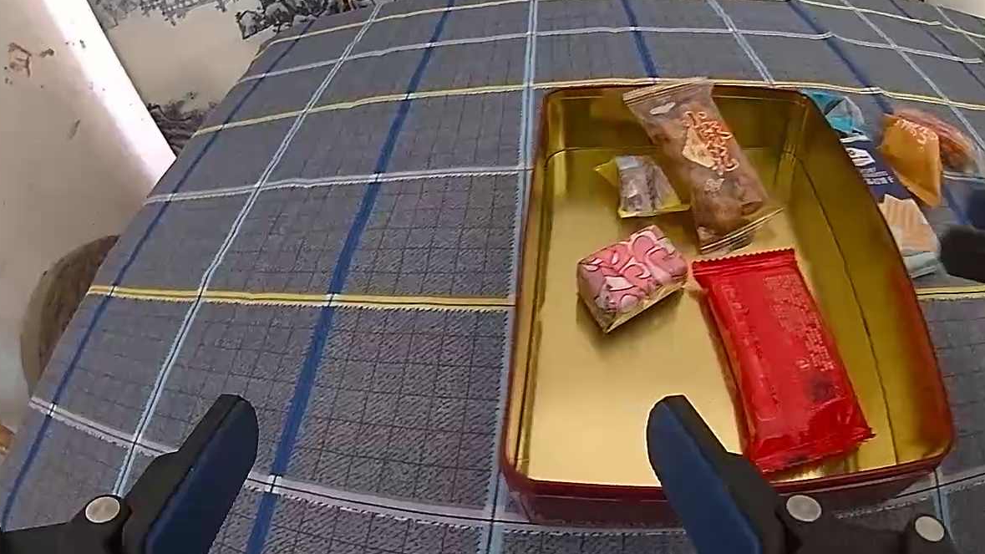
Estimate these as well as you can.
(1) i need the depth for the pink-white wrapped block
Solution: approx. 22.1 centimeters
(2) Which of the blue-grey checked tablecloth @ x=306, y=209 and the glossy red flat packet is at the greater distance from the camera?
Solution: the blue-grey checked tablecloth
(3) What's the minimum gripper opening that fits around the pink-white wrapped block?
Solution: approx. 3.4 centimeters
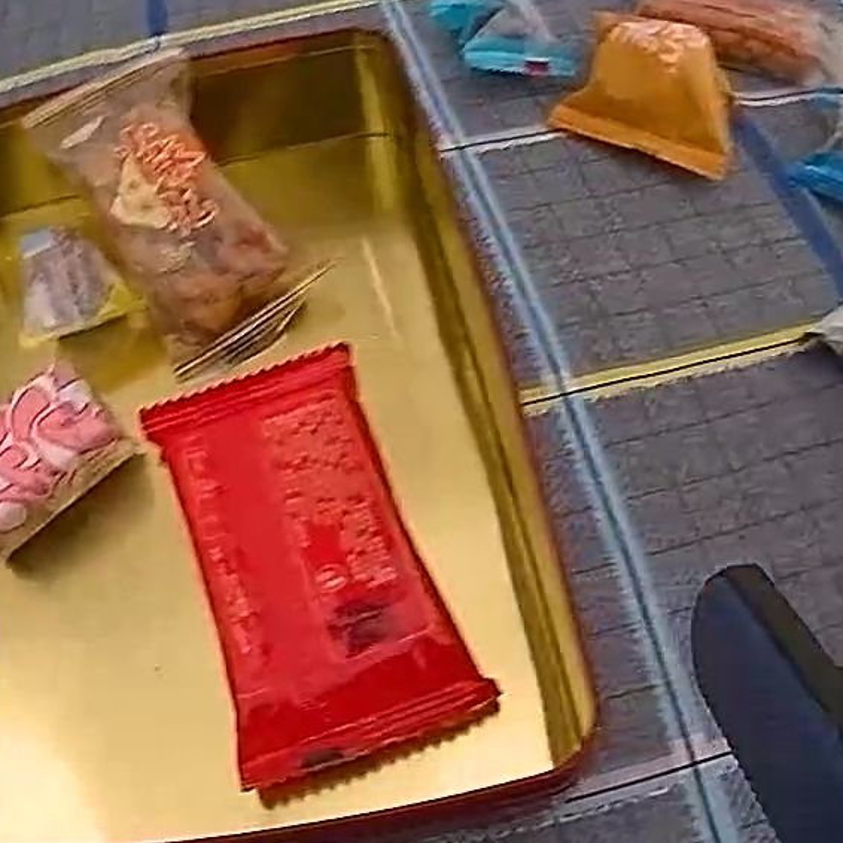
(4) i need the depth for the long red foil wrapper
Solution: approx. 21.3 centimeters
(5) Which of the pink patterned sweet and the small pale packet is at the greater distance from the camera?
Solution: the small pale packet
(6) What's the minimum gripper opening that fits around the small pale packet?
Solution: approx. 3.0 centimeters
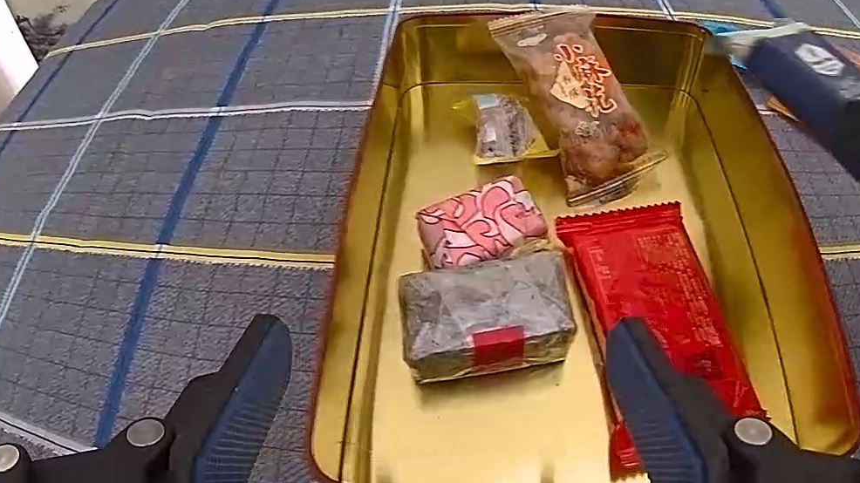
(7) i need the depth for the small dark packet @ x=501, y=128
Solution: approx. 25.6 centimeters
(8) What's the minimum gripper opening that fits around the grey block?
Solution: approx. 4.1 centimeters
